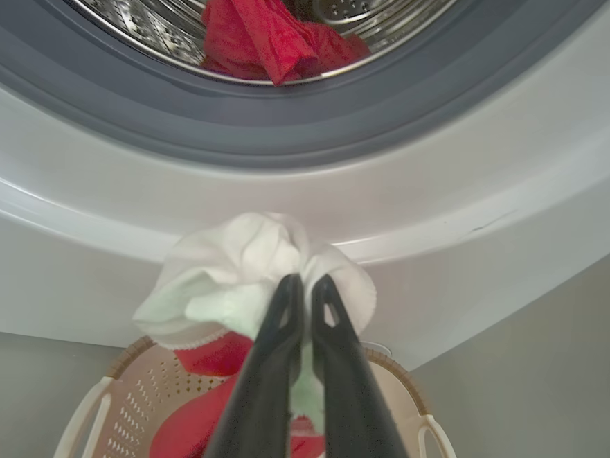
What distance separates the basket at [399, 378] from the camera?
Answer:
Close to 12.8 inches.
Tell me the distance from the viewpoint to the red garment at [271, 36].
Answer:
The camera is 8.6 inches from the red garment at [271, 36].
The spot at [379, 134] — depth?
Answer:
That's 7.7 inches.
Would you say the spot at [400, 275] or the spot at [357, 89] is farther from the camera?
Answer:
The spot at [400, 275] sits farther back.
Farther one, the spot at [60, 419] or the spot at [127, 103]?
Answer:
It would be the spot at [60, 419].
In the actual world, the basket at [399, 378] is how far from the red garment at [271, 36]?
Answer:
I'd say 12.4 inches.
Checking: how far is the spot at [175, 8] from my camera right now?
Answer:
9.1 inches from the camera.
